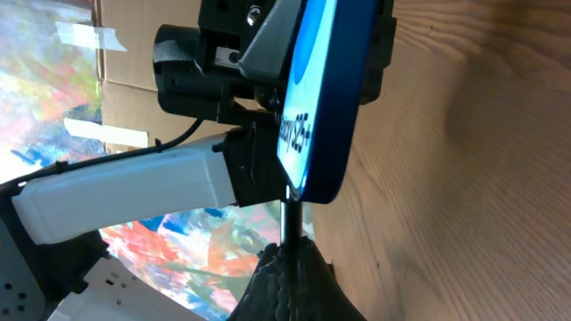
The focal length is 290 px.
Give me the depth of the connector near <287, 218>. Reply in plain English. 9.1 centimeters, roughly.
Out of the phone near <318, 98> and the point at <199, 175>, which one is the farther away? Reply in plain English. It's the point at <199, 175>.
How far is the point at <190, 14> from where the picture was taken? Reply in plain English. The point at <190, 14> sits about 65.6 centimeters away.
